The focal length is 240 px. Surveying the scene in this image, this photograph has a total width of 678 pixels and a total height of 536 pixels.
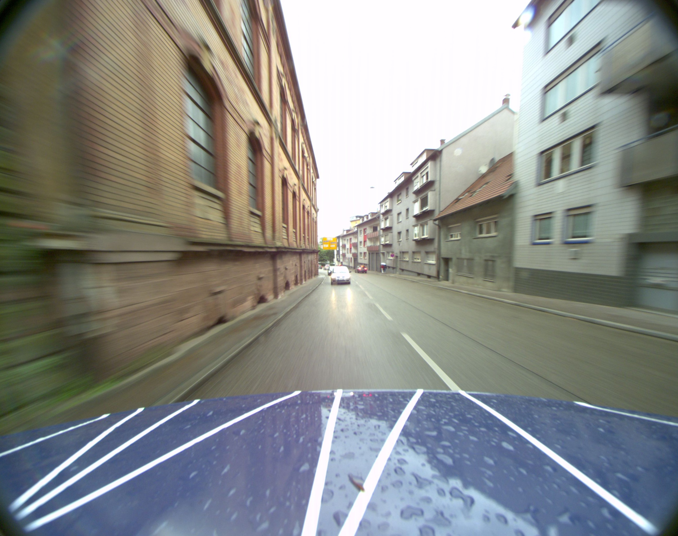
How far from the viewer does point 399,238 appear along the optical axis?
1395 inches

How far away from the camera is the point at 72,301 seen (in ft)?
8.87

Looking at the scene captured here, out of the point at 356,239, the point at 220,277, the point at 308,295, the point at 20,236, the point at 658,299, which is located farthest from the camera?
the point at 356,239

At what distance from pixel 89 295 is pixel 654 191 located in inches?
509

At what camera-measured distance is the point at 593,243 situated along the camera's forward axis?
8382 mm

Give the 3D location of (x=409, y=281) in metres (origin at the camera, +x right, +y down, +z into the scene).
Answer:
(6.89, 1.11, 23.64)

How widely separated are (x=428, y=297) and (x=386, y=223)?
97.1 ft

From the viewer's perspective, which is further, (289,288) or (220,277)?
(289,288)

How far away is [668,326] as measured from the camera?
618 centimetres

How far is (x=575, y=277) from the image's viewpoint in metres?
9.05

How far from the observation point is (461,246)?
58.1ft

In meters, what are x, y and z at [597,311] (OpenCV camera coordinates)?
(8.58, 1.35, 7.93)

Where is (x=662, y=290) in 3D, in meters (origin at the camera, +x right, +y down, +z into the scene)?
(9.18, 0.57, 6.77)

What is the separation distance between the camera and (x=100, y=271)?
9.33 feet

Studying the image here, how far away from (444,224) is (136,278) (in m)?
21.3

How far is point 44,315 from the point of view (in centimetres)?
274

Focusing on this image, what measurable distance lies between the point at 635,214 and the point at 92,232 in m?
12.7

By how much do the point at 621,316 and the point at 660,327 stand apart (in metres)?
1.19

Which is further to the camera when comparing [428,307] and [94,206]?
[428,307]

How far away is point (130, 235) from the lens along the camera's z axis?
129 inches

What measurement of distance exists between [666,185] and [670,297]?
3.12 metres

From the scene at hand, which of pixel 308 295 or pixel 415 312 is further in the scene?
pixel 308 295

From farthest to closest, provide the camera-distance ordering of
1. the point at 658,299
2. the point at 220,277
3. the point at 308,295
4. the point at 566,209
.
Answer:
the point at 308,295 > the point at 566,209 > the point at 658,299 > the point at 220,277
